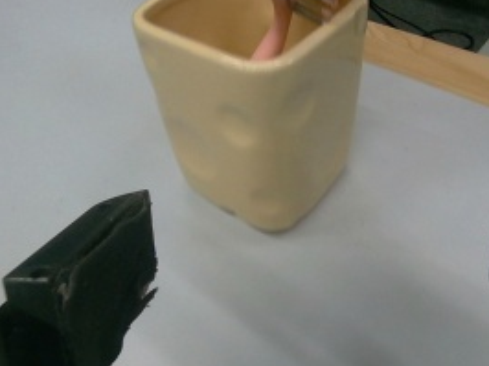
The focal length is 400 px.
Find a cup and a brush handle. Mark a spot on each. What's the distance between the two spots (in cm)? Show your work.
Cup: pixel (256, 109), depth: about 15.2 cm
Brush handle: pixel (276, 26), depth: about 17.1 cm
Offset across the image: about 4.0 cm
Depth offset = 17.1 - 15.2 = 1.9 cm
Total distance = sqrt(offset across the image^2 + depth offset^2) = sqrt(4.0^2 + 1.9^2) = 4.4 cm
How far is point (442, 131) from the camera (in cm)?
27.4
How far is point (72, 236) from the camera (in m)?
0.070
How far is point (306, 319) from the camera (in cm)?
19.5
